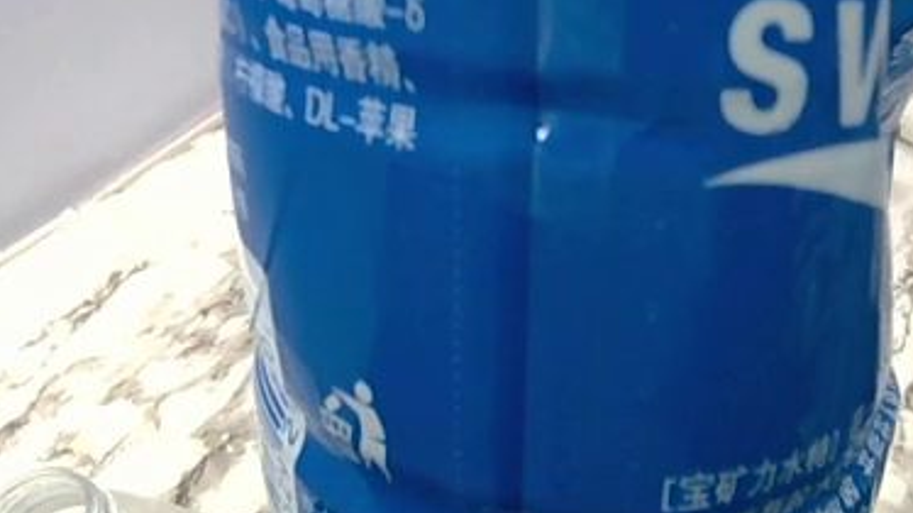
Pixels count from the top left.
To be in line with the bottle seen at [557, 250], the fingertips should slide 0.5 centimetres right.
